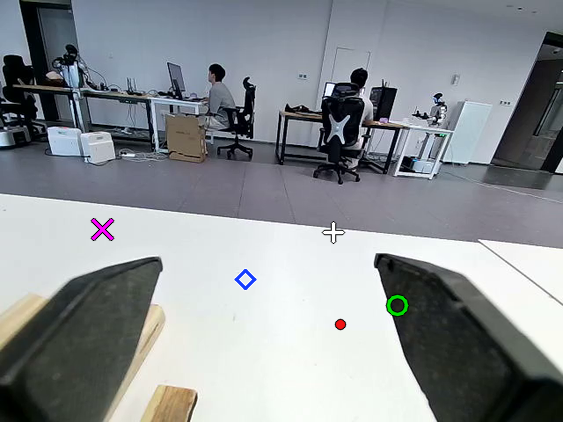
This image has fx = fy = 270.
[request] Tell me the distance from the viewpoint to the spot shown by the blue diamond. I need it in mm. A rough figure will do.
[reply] ~275 millimeters
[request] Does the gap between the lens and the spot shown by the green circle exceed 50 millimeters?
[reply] yes
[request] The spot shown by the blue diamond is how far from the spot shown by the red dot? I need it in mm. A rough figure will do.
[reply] ~103 millimeters
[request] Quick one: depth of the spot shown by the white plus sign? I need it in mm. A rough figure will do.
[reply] ~386 millimeters
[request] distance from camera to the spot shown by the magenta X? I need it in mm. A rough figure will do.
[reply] ~330 millimeters
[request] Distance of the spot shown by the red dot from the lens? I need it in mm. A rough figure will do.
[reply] ~235 millimeters
